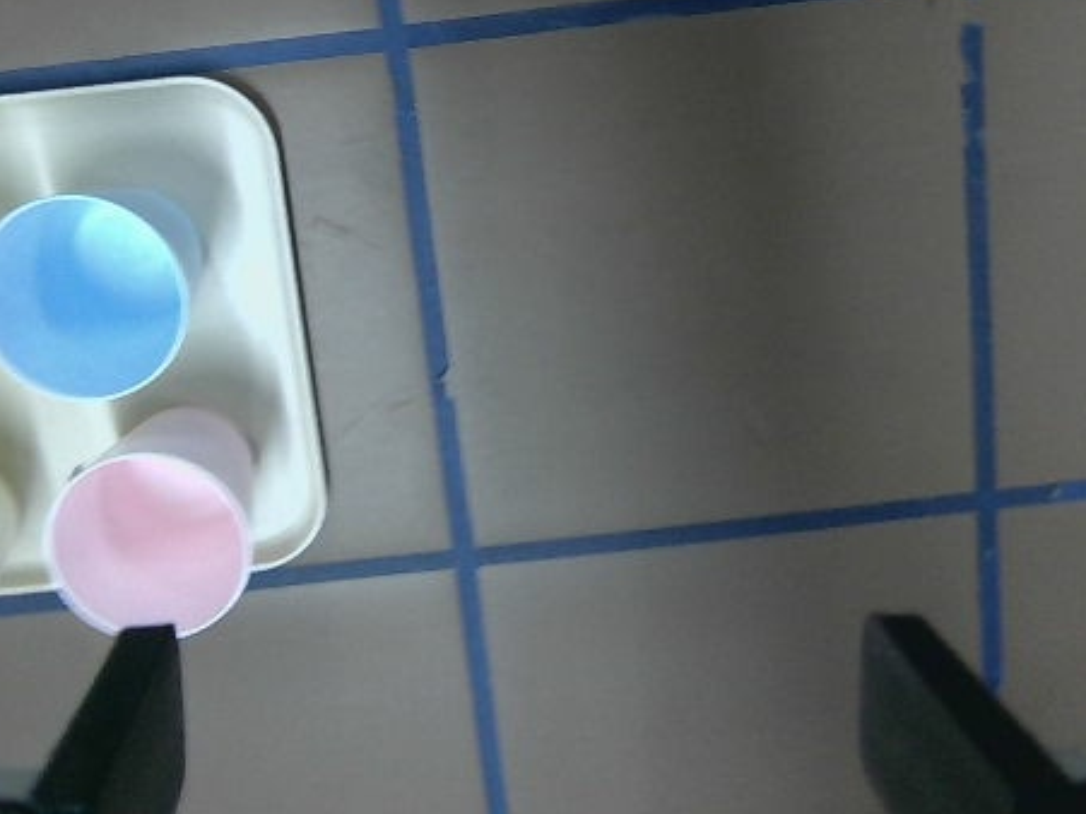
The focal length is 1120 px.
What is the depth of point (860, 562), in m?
0.51
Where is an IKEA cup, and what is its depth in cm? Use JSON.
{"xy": [145, 540], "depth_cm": 43.4}
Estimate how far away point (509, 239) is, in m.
0.47
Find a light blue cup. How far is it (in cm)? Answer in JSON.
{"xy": [80, 275], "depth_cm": 43.4}
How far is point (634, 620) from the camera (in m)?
0.51
